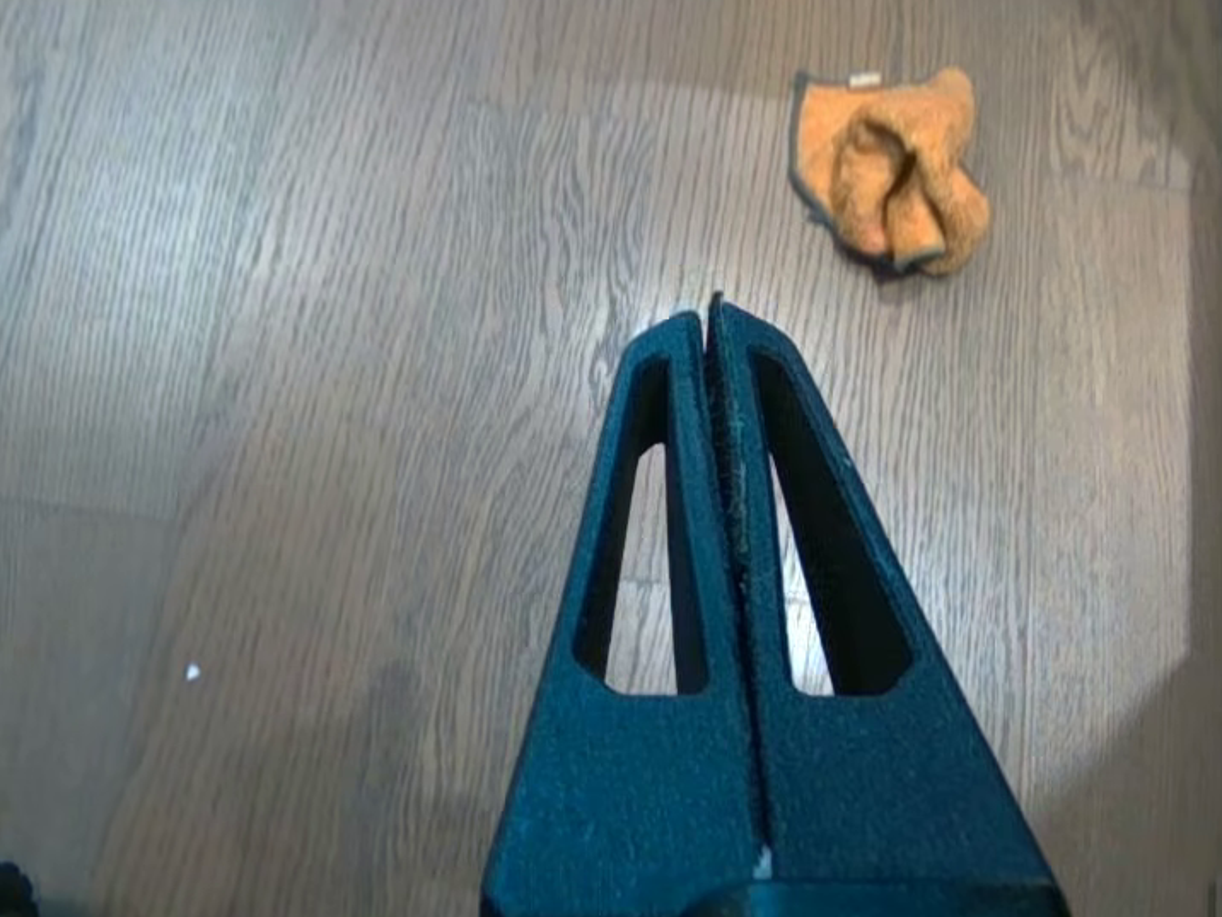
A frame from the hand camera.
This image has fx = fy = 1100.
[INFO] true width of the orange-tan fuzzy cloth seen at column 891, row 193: 10.8cm
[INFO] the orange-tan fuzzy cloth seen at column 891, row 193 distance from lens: 67.9cm
